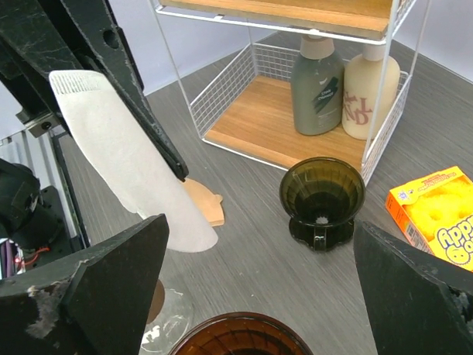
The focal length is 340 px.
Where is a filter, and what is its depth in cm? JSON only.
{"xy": [128, 163], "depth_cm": 16.9}
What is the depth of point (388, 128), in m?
0.52
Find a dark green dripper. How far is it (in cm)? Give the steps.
Location: (321, 198)
Endpoints: (312, 158), (338, 245)
Size in pixels = sqrt((338 - 312)^2 + (245 - 158)^2) = 91 px
True size: about 12.0 cm
Distance = focal length * true size / size in pixels = 340 * 12.0 / 91 = 44.8 cm
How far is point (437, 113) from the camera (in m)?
0.57
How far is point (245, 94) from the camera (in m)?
0.66
